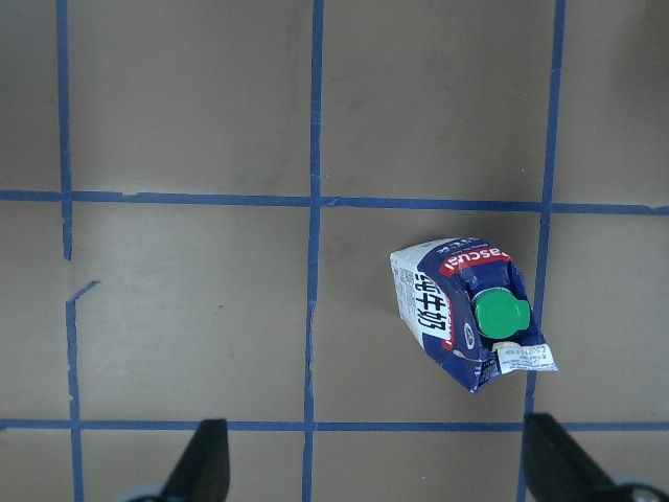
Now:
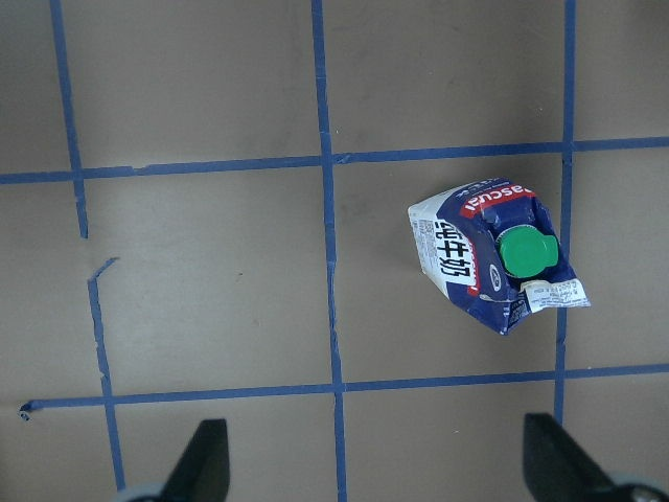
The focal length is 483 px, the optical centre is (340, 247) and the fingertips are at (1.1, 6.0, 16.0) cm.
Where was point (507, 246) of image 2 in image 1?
[482, 307]
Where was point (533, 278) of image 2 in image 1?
[505, 340]
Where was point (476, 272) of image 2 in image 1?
[451, 327]
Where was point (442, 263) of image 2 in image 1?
[420, 313]
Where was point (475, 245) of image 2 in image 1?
[451, 301]
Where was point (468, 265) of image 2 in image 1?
[444, 319]
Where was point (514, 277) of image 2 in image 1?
[487, 337]
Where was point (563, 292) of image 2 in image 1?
[533, 355]
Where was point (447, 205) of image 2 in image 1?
[428, 259]
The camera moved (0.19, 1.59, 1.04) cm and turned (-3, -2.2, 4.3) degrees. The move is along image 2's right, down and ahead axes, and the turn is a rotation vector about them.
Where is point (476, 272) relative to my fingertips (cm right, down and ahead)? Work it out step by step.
Match in image 1: (451, 327)
Lens distortion: small
Corrected for the turn = (451, 327) rotated by (3, 2.2, -4.3) degrees = (475, 293)
Shift in y = 293 - 272 = 21 px
Pixels from centre = 293 - 247 = 46 px
Depth = (focal length × move down - pixels from centre × move ahead) / shift = (483 × 1.59 - 46 × 1.04) / 21 = (767.97 - 47.84) / 21 = 720.13 / 21 = 34.3 cm
Right of the camera = (x - centre x) × depth / focal length = (476 - 340) × 34.3 / 483 = 9.7 cm
Down from the camera = (y - centre y) × depth / focal length = (272 - 247) × 34.3 / 483 = 1.8 cm
Offset = (right, down, depth) - fingertips = (9.7, 1.8, 34.3) - (1.1, 6.0, 16.0) = (8.6, -4.2, 18.3) cm
Is that point where the fingertips would close? no
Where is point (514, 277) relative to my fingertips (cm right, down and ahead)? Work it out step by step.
Match in image 1: (487, 337)
Lens distortion: small
Corrected for the turn = (487, 337) rotated by (3, 2.2, -4.3) degrees = (512, 300)
Shift in y = 300 - 277 = 23 px
Pixels from centre = 300 - 247 = 53 px
Depth = (focal length × move down - pixels from centre × move ahead) / shift = (483 × 1.59 - 53 × 1.04) / 23 = (767.97 - 55.12) / 23 = 712.85 / 23 = 31.0 cm
Right of the camera = (x - centre x) × depth / focal length = (514 - 340) × 31.0 / 483 = 11.2 cm
Down from the camera = (y - centre y) × depth / focal length = (277 - 247) × 31.0 / 483 = 1.9 cm
Offset = (right, down, depth) - fingertips = (11.2, 1.9, 31.0) - (1.1, 6.0, 16.0) = (10.1, -4.1, 15.0) cm
Is that point where the fingertips would close? no
